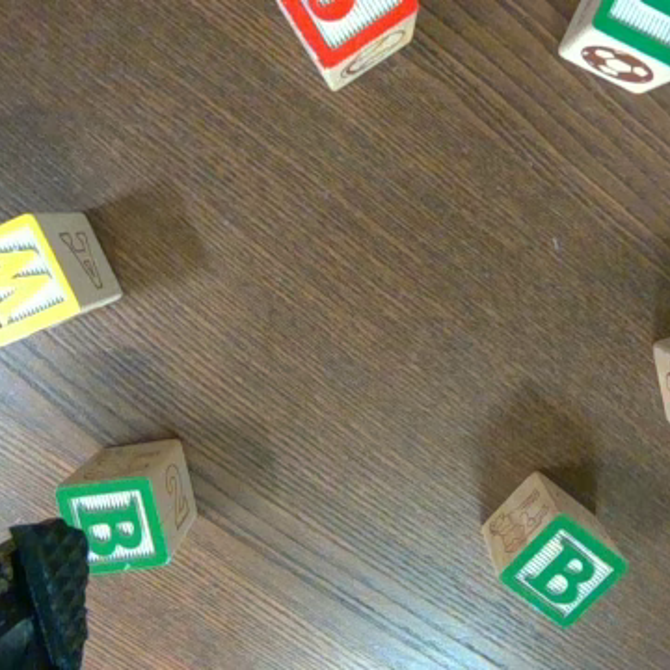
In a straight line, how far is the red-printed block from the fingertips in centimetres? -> 12.8 cm
